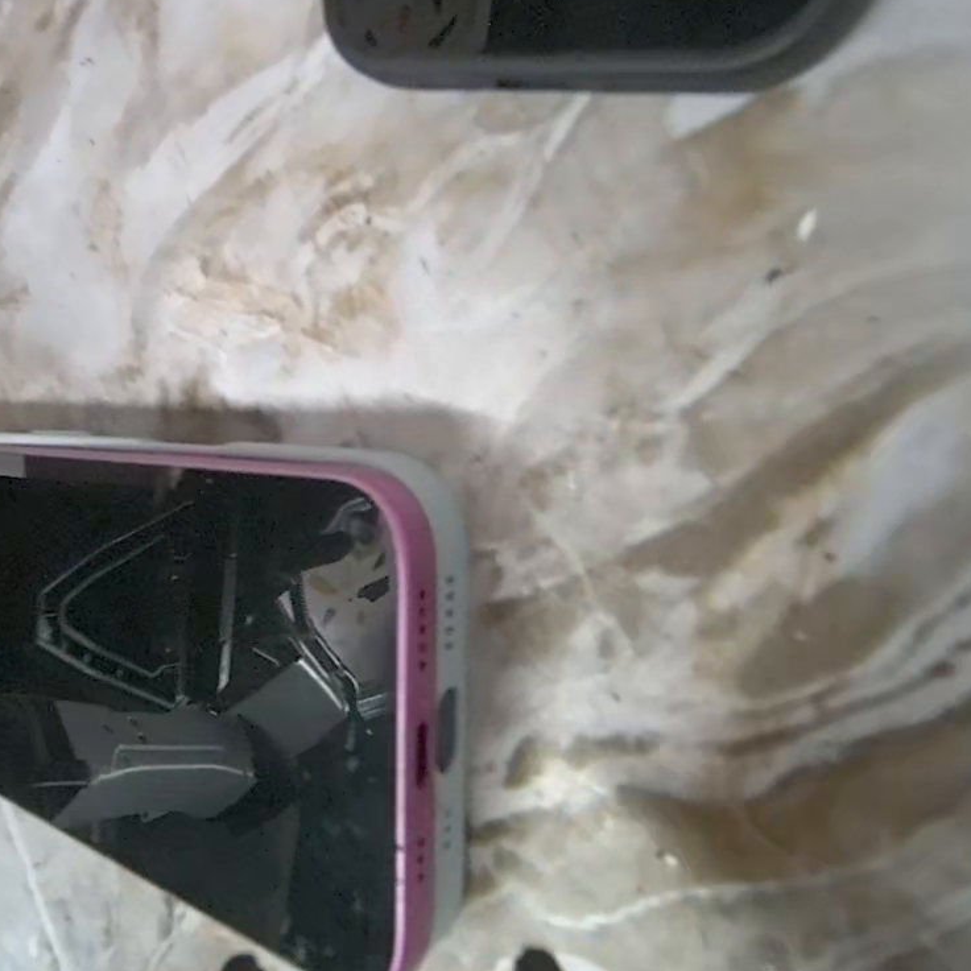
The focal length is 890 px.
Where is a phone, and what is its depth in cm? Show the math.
Position in the image: (190, 612)
Opposite edges: (188, 901), (191, 445)
Apparent size = sqrt((191 - 188)**2 + (901 - 445)**2) = 456 px
Real size ~ 6.5 cm
Distance = focal length * real size / apparent size = 890 * 6.5 / 456 = 12.7 cm
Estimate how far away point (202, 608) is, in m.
0.130
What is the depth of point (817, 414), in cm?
10.0
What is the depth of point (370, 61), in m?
0.124
